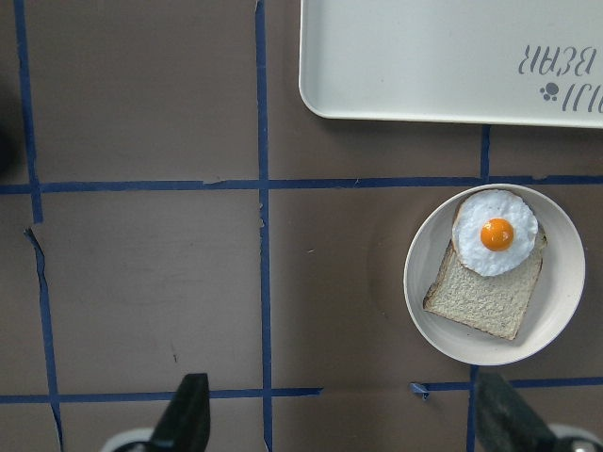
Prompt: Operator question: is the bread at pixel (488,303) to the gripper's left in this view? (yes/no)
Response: no

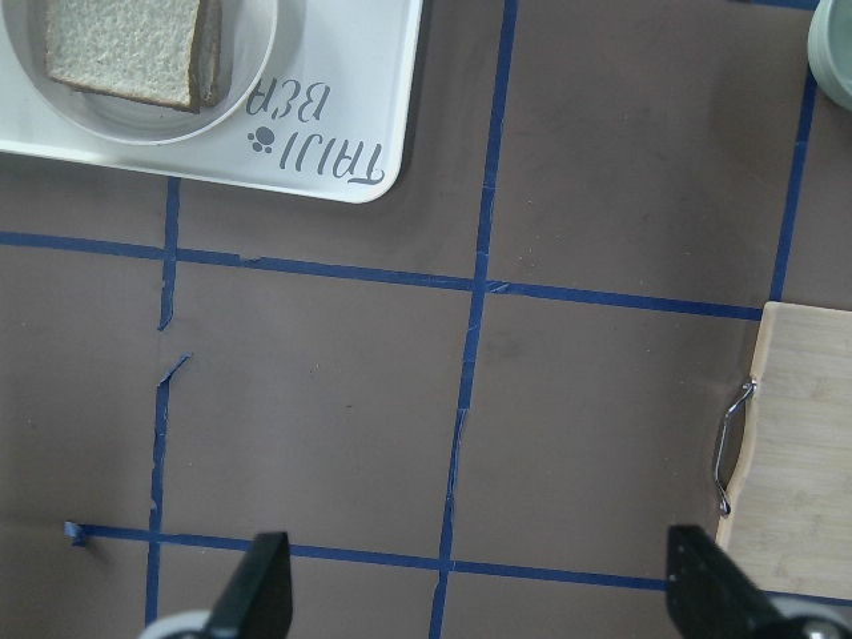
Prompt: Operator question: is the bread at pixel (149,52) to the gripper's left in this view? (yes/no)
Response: yes

